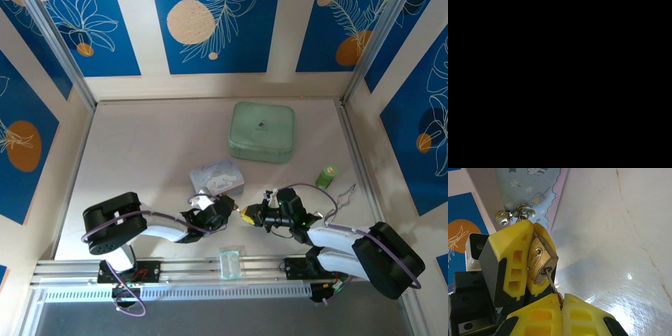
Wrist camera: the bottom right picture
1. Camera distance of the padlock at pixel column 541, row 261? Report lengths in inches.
4.0 inches
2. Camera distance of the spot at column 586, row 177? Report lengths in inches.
4.0 inches
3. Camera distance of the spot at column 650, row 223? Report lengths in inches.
2.8 inches
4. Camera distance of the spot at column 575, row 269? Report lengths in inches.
7.5 inches
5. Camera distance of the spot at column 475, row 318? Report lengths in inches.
4.7 inches
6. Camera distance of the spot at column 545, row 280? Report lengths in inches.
5.1 inches
